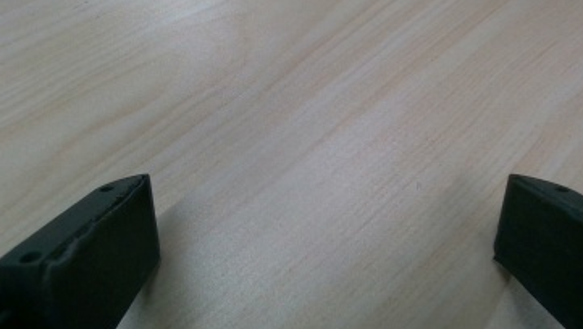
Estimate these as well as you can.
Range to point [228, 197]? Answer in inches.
About 4.3 inches
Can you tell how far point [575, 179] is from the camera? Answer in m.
About 0.112 metres
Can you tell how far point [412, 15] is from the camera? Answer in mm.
About 144 millimetres
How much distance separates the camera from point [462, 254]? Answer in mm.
About 102 millimetres
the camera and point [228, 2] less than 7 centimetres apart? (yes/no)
No
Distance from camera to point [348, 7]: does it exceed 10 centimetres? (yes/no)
Yes
